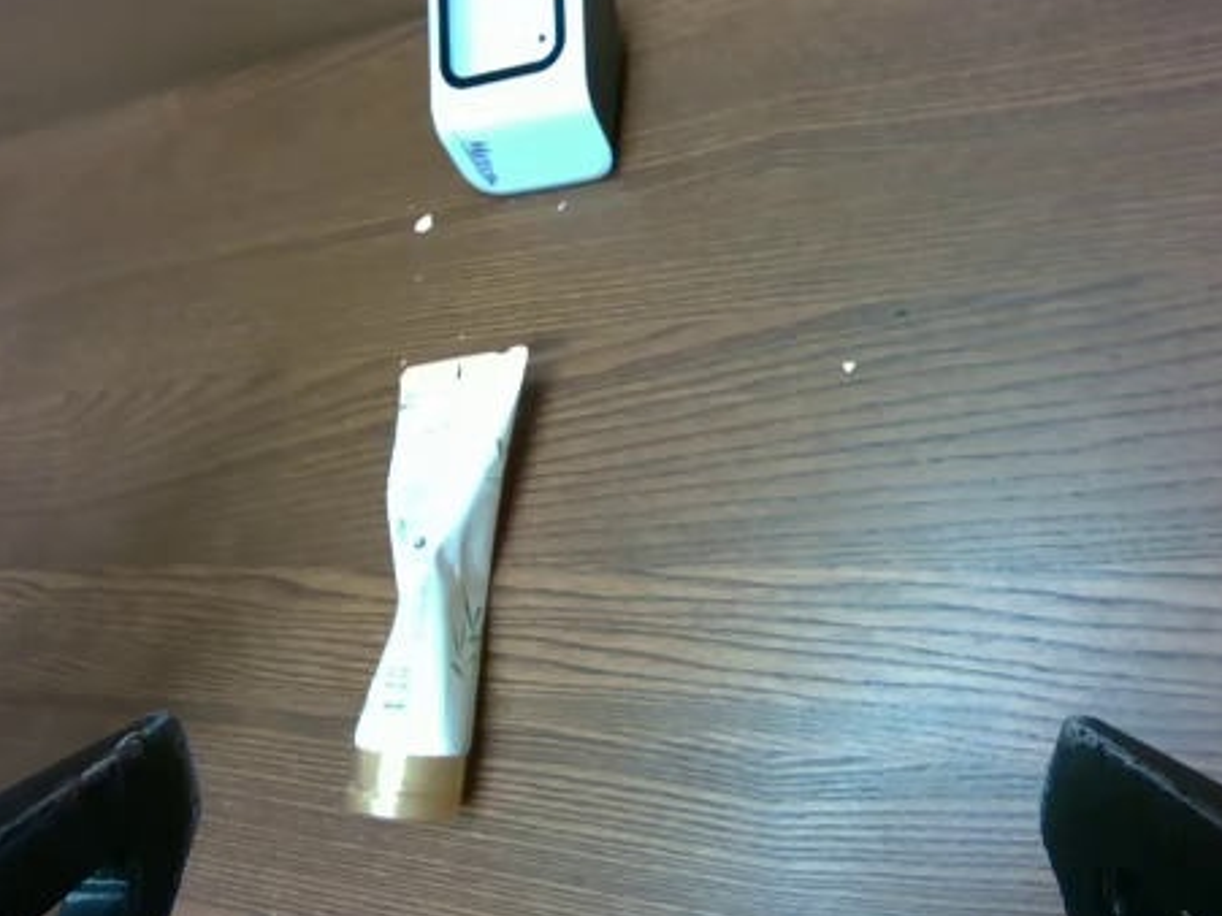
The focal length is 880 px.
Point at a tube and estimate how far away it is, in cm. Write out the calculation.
Location: (456, 391)
Edges: (398, 816), (465, 358)
Apparent size = sqrt((465 - 398)^2 + (816 - 358)^2) = 463 px
Real size ≈ 21.9 cm
Distance from the camera = focal length * real size / apparent size = 880 * 21.9 / 463 = 41.6 cm
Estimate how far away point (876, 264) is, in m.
0.40
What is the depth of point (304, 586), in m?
0.46
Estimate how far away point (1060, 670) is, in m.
0.32
